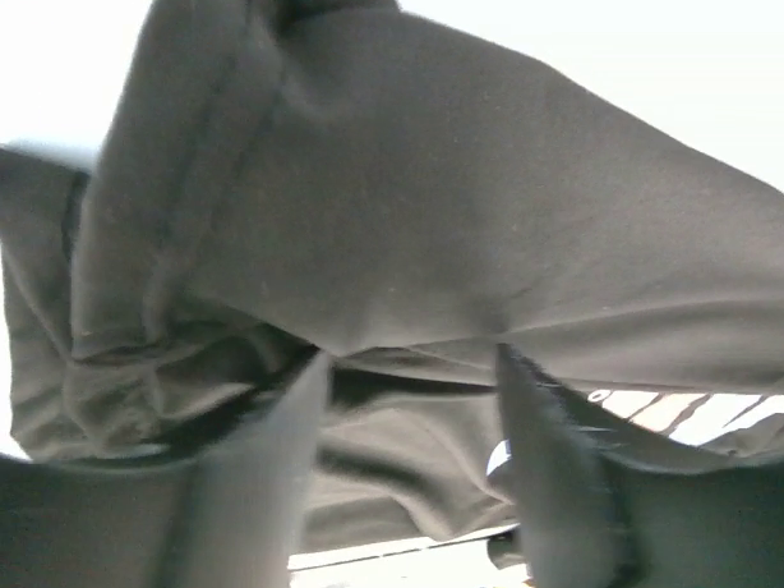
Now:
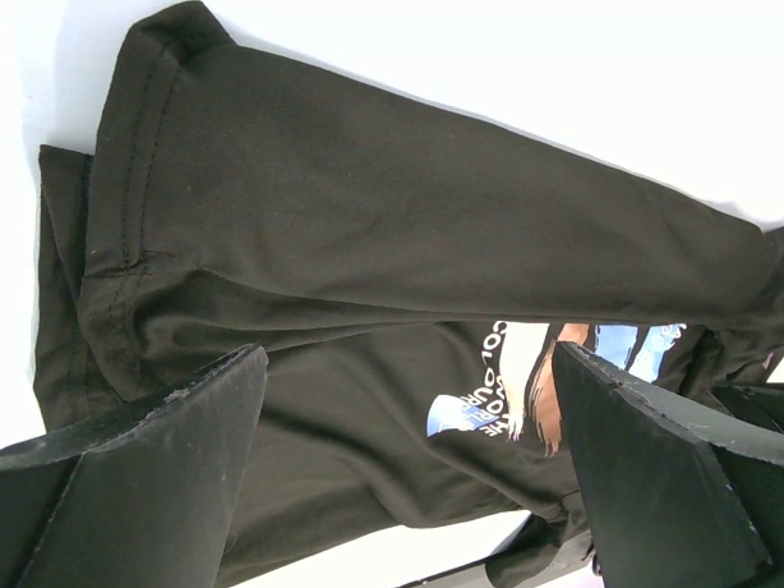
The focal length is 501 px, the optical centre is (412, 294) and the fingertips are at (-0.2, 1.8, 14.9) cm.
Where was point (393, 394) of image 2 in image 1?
[463, 442]
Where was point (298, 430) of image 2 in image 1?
[341, 465]
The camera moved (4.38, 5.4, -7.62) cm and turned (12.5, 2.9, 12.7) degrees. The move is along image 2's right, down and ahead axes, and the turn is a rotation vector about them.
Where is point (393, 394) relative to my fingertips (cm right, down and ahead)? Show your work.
Same point in image 1: (463, 442)
Lens distortion: small
Corrected for the turn = (463, 442) rotated by (-12.5, -2.9, -12.7) degrees = (488, 555)
Parallax in y = 555 - 394 = 161 px
Pixels from centre = 555 - 294 = 261 px
Depth = (focal length * move down - pixels from centre * move ahead) / parallax = (501 * 5.4 - 261 * (-7.62)) / 161 = (2705.4 - (-1988.82)) / 161 = 4694.22 / 161 = 29.2 cm
Right of the camera = (x - centre x) * depth / focal length = (393 - 412) * 29.2 / 501 = -1.1 cm
Down from the camera = (y - centre y) * depth / focal length = (394 - 294) * 29.2 / 501 = 5.8 cm
From the fingertips = (right, down, depth) - fingertips = (-1.1, 5.8, 29.2) - (-0.2, 1.8, 14.9) = (-0.9, 4.0, 14.3) cm
Between the fingers? no
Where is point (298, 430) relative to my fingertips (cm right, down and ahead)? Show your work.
Same point in image 1: (341, 465)
Lens distortion: small
Corrected for the turn = (341, 465) rotated by (-12.5, -2.9, -12.7) degrees = (363, 617)
Parallax in y = 617 - 430 = 187 px
Pixels from centre = 617 - 294 = 323 px
Depth = (focal length * move down - pixels from centre * move ahead) / parallax = (501 * 5.4 - 323 * (-7.62)) / 187 = (2705.4 - (-2461.26)) / 187 = 5166.66 / 187 = 27.6 cm
Right of the camera = (x - centre x) * depth / focal length = (298 - 412) * 27.6 / 501 = -6.3 cm
Down from the camera = (y - centre y) * depth / focal length = (430 - 294) * 27.6 / 501 = 7.5 cm
From the fingertips = (right, down, depth) - fingertips = (-6.3, 7.5, 27.6) - (-0.2, 1.8, 14.9) = (-6.1, 5.7, 12.7) cm
Between the fingers? no
